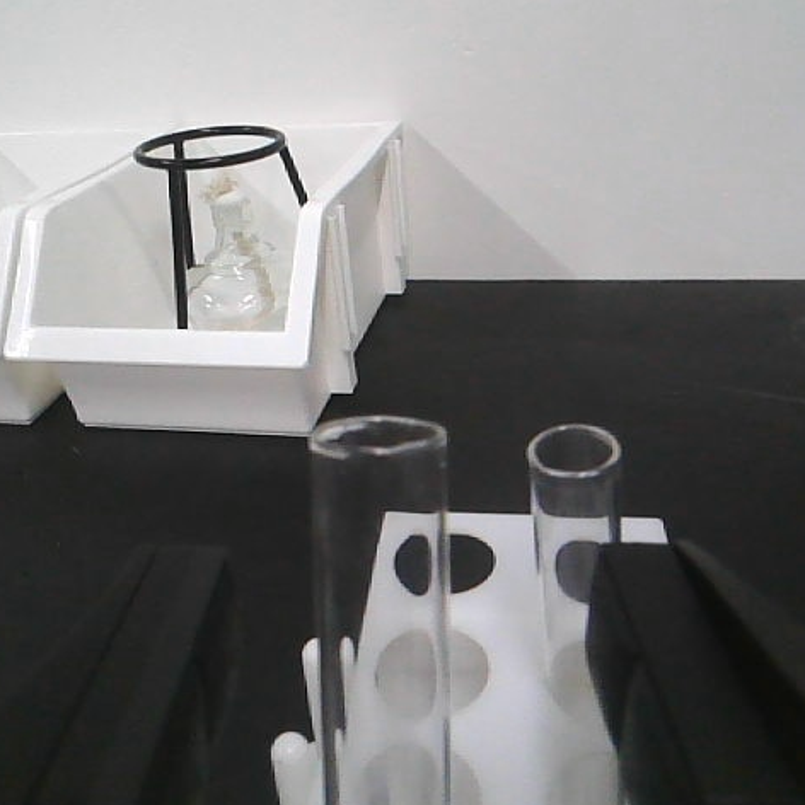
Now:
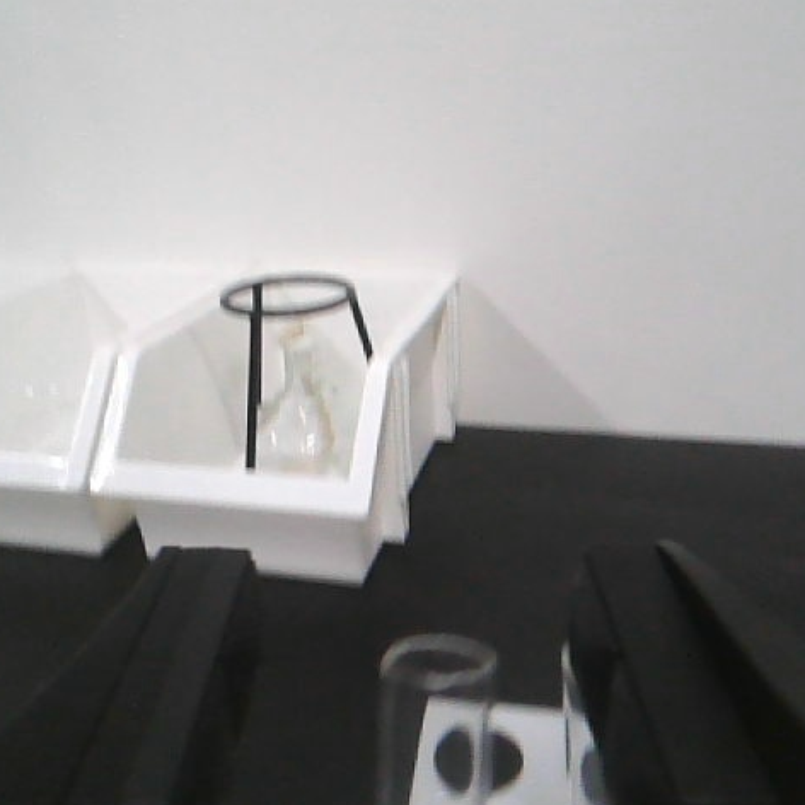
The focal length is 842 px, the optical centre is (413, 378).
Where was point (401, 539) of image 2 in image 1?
[349, 390]
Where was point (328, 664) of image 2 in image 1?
[274, 518]
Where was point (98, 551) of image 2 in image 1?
[25, 418]
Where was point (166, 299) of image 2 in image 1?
[84, 162]
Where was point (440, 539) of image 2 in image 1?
[391, 393]
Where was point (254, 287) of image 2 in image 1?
[175, 141]
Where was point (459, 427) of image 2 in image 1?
[409, 280]
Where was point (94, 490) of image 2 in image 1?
[9, 355]
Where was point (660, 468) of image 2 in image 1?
[619, 310]
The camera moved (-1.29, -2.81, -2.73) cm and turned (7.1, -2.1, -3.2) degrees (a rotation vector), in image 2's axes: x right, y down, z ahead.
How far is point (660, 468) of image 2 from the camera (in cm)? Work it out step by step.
Same point in image 1: (619, 310)
Lens distortion: small
Without the rotation = (619, 310) rotated by (-7.1, 2.1, 3.2) degrees = (652, 427)
Shift in y = 427 - 468 = -41 px
Pixels from centre = 427 - 378 = 49 px
Depth = (focal length * move down - pixels from centre * move ahead) / shift = (842 * (-2.81) - 49 * (-2.73)) / (-41) = (-2366.02 - (-133.77)) / (-41) = -2232.25 / (-41) = 54.4 cm
